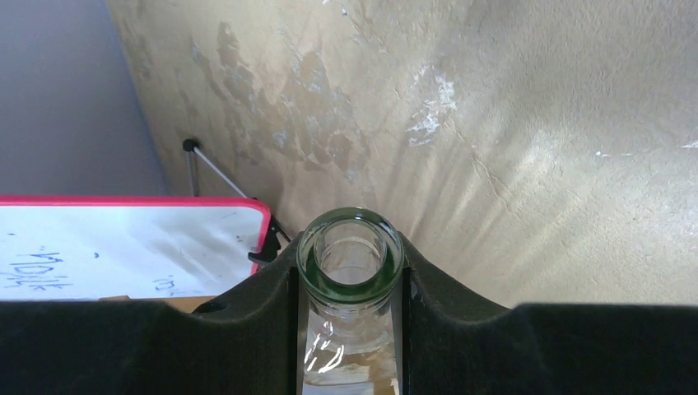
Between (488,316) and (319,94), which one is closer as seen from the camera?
(488,316)

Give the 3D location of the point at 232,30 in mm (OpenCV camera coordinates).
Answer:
(-84, -119, 243)

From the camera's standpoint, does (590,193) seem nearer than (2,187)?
Yes

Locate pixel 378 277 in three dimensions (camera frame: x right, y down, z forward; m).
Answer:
(0.007, 0.024, 0.115)

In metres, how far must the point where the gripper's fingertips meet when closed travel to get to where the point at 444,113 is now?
0.08

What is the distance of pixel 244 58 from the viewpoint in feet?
0.83

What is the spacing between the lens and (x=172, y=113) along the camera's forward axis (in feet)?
1.26

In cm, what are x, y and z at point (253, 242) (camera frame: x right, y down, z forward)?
(-9.7, 3.7, 33.7)

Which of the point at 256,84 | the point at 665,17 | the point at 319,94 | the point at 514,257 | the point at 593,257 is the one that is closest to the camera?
the point at 665,17

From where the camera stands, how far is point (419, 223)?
0.23 metres

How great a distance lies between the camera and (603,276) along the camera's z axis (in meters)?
0.17

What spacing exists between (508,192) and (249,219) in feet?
0.65

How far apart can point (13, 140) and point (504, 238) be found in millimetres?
459

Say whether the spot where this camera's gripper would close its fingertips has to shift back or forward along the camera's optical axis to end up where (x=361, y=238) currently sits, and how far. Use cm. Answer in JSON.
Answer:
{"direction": "back", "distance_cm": 2.3}

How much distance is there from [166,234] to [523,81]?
279mm

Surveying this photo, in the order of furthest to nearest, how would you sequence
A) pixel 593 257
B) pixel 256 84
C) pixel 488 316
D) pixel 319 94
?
pixel 256 84, pixel 319 94, pixel 593 257, pixel 488 316

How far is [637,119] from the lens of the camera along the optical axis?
12.8 centimetres

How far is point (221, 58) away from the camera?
27.0 centimetres

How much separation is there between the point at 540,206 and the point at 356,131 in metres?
0.11

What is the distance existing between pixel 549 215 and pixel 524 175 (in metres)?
0.02

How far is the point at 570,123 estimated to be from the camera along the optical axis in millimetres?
143

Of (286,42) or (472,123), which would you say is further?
(286,42)

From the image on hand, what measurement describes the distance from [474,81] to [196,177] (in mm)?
381

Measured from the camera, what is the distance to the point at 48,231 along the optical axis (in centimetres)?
25.8

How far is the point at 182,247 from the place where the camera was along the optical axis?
0.32 m

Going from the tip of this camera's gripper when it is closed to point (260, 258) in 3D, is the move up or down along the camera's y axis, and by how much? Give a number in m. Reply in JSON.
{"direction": "down", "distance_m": 0.038}

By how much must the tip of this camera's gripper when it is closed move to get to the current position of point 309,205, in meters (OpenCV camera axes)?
(-0.039, -0.014, 0.160)
